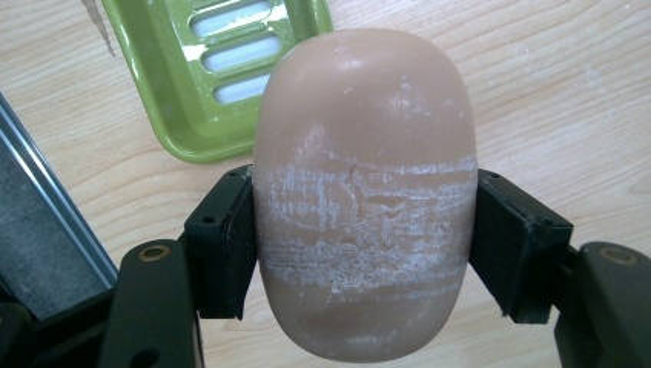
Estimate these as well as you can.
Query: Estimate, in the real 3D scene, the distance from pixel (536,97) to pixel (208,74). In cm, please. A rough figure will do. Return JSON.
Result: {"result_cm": 18}
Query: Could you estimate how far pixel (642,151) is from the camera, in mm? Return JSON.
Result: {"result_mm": 191}
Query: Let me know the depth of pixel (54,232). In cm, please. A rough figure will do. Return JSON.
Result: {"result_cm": 97}
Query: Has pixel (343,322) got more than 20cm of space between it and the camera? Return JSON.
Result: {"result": false}
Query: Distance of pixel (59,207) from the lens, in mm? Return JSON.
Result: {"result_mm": 943}
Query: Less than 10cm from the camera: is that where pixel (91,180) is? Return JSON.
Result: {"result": false}
